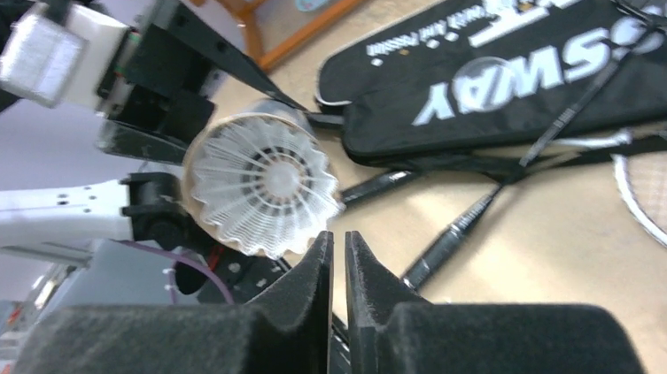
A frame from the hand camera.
1. If you subtract the horizontal image position of the white shuttlecock from that of the black racket handle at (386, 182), measured from the left edge, is the result positive?
Yes.
2. Which side of the black racket handle, right or left, should a spoon go if it must sit between the black racket handle and the white shuttlecock in the picture?
Left.
3. Does the black racket handle fail to be farther from the camera than the white shuttlecock?
No.
4. Suppose a cable pulls the black racket handle and the white shuttlecock toward the lens at the same speed. Does the white shuttlecock arrive first?
Yes.
